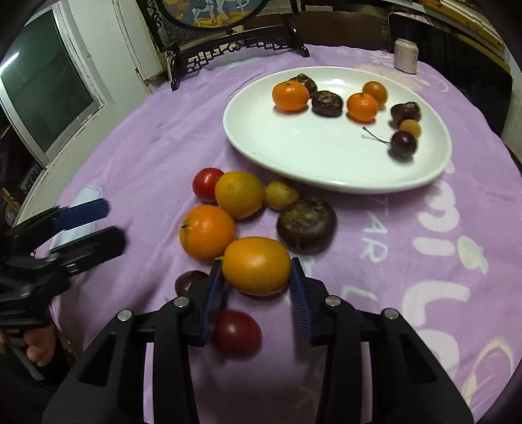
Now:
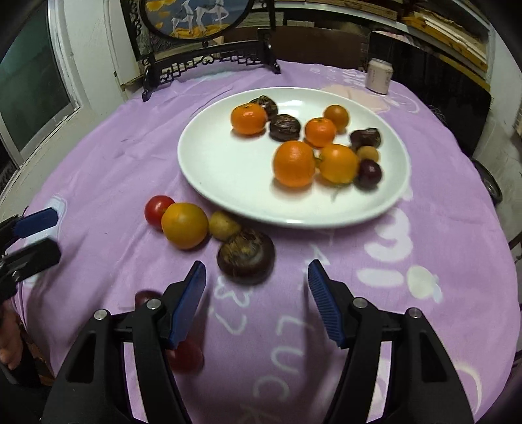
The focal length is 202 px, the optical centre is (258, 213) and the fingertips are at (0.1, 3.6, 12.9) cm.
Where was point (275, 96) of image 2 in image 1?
[312, 75]
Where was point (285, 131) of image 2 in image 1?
[329, 106]
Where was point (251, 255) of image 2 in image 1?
[315, 221]
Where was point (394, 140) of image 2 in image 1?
[432, 114]
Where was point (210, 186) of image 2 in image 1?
[265, 155]
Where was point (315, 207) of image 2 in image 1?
[369, 175]
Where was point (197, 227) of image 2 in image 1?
[254, 195]
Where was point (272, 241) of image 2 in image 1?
[333, 208]
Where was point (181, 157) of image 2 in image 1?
[229, 130]
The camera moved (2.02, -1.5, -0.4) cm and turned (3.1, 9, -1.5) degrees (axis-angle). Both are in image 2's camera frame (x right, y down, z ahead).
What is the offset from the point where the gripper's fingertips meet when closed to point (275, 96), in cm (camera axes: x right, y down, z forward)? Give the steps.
Match in image 1: (312, 75)
Lens distortion: too large to triangulate
Depth: about 27.4 cm
Right of the camera: about 2.6 cm
Down from the camera: about -18.1 cm
From the fingertips = (right, down, depth) - fingertips = (2.6, -18.1, 27.4) - (0.1, 3.6, 12.9) = (2.5, -21.7, 14.5) cm
Would the fingertips close on that exact spot? no
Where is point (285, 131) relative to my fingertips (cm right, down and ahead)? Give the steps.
Match in image 1: (329, 106)
Lens distortion: too large to triangulate
Depth: about 21.6 cm
Right of the camera: about 3.1 cm
Down from the camera: about -9.4 cm
From the fingertips = (right, down, depth) - fingertips = (3.1, -9.4, 21.6) - (0.1, 3.6, 12.9) = (3.0, -13.0, 8.7) cm
Would the fingertips close on that exact spot? no
